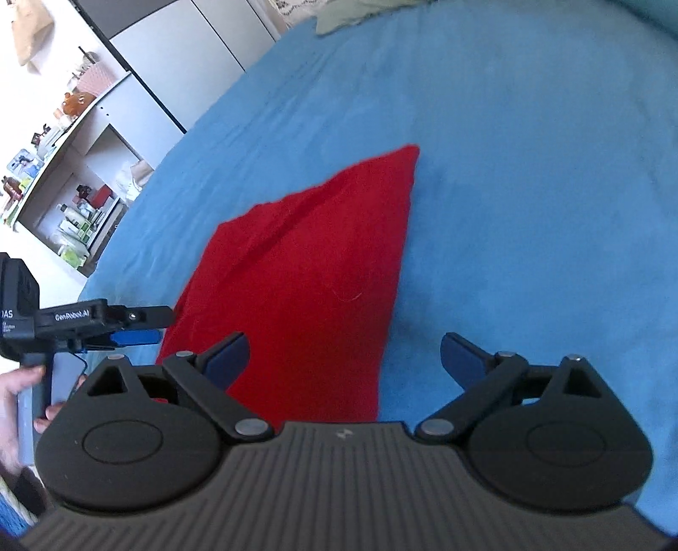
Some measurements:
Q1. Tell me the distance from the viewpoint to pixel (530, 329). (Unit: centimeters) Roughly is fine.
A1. 15 centimeters

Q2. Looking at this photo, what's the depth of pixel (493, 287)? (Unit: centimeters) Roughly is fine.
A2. 17 centimeters

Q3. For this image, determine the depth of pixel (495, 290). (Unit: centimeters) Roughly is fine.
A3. 17 centimeters

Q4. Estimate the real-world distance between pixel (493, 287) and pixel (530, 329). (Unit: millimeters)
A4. 35 millimeters

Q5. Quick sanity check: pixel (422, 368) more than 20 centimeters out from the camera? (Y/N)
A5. N

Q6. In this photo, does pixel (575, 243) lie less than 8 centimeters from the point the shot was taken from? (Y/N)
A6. N

